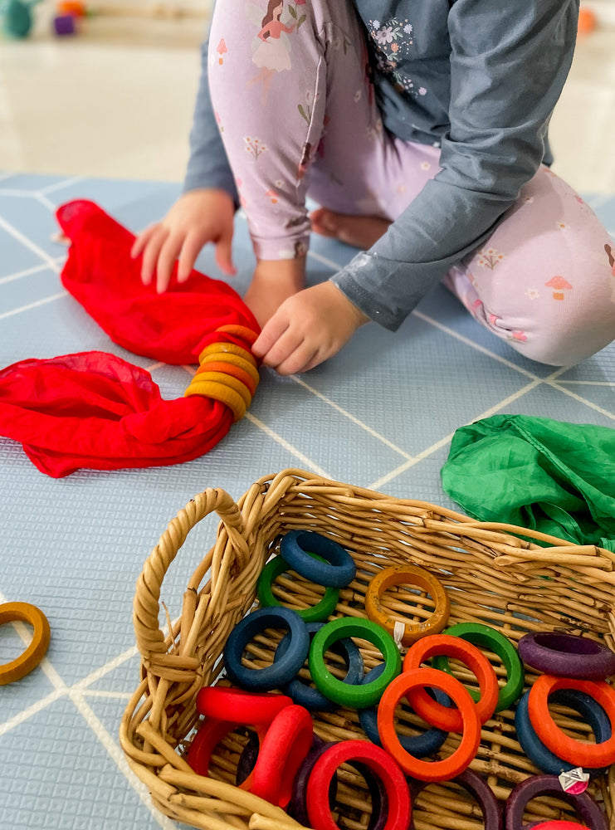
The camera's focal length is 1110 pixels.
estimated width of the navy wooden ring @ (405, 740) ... 0.059 m
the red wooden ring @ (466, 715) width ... 0.065 m
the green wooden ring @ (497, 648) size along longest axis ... 0.058 m
